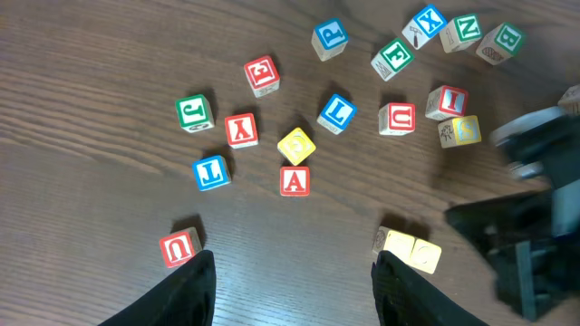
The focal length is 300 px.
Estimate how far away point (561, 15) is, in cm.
37.2
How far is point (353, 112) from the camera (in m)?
0.315
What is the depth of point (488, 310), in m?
0.342
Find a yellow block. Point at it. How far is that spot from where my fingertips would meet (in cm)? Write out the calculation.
Where the fingertips would meet: pixel (289, 267), depth ~ 9.5 cm
Yellow block: pixel (296, 146), depth ~ 31.0 cm
Forward = object depth - fingertip depth = 31.0 - 9.5 = 21.5 cm
Right of the fingertips ~ 0.6 cm
Down from the fingertips ~ -5.1 cm
Straight-line distance = sqrt(forward**2 + right**2 + down**2) = sqrt(21.5**2 + 0.6**2 + (-5.1)**2) = 22.1 cm
